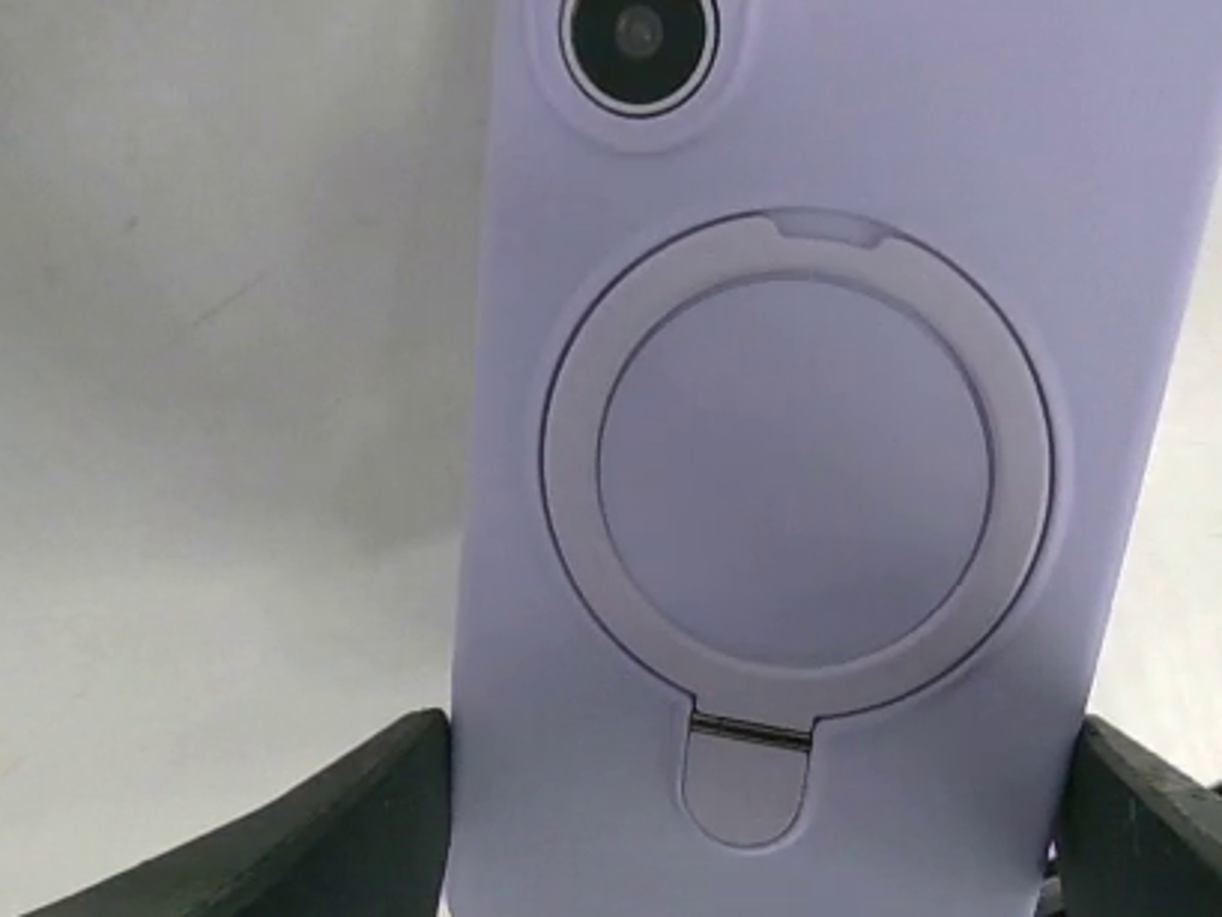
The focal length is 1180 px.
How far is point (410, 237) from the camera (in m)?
0.143
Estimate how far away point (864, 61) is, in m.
0.109
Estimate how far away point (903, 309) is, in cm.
11.6
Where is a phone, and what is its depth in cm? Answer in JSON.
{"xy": [858, 138], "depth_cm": 11.1}
